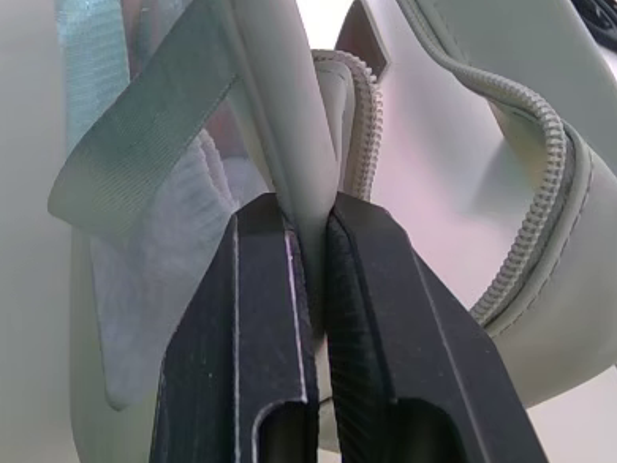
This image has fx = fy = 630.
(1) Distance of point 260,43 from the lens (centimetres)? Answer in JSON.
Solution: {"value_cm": 8.5}
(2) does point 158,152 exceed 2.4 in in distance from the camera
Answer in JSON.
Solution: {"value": true}
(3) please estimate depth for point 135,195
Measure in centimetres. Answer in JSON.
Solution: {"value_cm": 13.1}
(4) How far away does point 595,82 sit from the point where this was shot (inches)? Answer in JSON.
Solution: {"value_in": 4.6}
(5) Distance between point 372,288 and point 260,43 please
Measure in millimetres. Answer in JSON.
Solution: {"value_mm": 38}
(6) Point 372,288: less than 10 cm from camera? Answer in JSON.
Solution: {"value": true}
